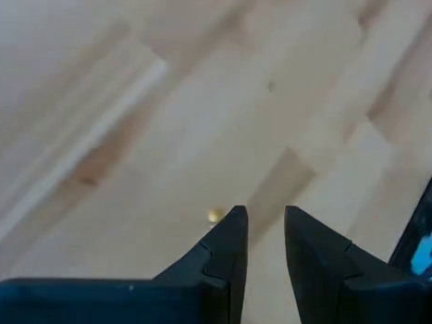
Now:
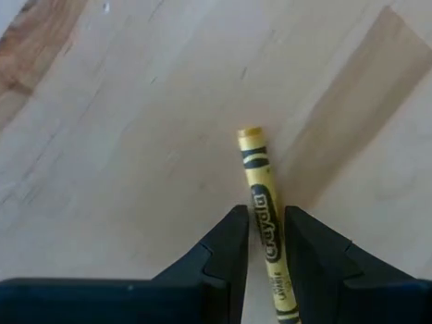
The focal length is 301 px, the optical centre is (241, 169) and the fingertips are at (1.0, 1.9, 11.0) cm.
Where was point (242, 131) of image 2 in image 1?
[212, 211]
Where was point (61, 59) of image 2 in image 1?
[115, 168]
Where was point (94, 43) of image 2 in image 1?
[135, 160]
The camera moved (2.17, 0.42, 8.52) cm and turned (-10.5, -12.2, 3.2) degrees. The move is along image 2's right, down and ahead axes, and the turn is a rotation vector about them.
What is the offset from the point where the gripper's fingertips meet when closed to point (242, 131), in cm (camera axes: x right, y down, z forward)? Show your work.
Same point in image 1: (212, 211)
Lens distortion: small
With the camera's turn undone = (212, 211) rotated by (10.5, 12.2, -3.2) degrees = (277, 155)
Parallax in x = 277 − 242 = 35 px
Pixels from centre = 277 − 241 = 36 px
Depth = (focal length × move right − pixels from centre × move ahead) / parallax = (301 × 2.17 − 36 × 8.52) / 35 = (653.17 − 306.72) / 35 = 346.45 / 35 = 9.9 cm
Right of the camera = (x − centre x) × depth / focal length = (242 − 241) × 9.9 / 301 = 0.0 cm
Down from the camera = (y − centre y) × depth / focal length = (131 − 169) × 9.9 / 301 = -1.2 cm
From the fingertips = (right, down, depth) − fingertips = (0.0, -1.2, 9.9) − (1.0, 1.9, 11.0) = (-1.0, -3.1, -1.1) cm
Between the fingers? no
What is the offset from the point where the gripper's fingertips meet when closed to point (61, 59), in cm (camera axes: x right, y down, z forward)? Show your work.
Same point in image 1: (115, 168)
Lens distortion: small
With the camera's turn undone = (115, 168) rotated by (10.5, 12.2, -3.2) degrees = (183, 119)
Parallax in x = 183 − 61 = 122 px
Pixels from centre = 183 − 241 = -58 px
Depth = (focal length × move right − pixels from centre × move ahead) / parallax = (301 × 2.17 − (-58) × 8.52) / 122 = (653.17 − (-494.16)) / 122 = 1147.33 / 122 = 9.4 cm
Right of the camera = (x − centre x) × depth / focal length = (61 − 241) × 9.4 / 301 = -5.6 cm
Down from the camera = (y − centre y) × depth / focal length = (59 − 169) × 9.4 / 301 = -3.4 cm
From the fingertips = (right, down, depth) − fingertips = (-5.6, -3.4, 9.4) − (1.0, 1.9, 11.0) = (-6.6, -5.3, -1.6) cm
Between the fingers? no
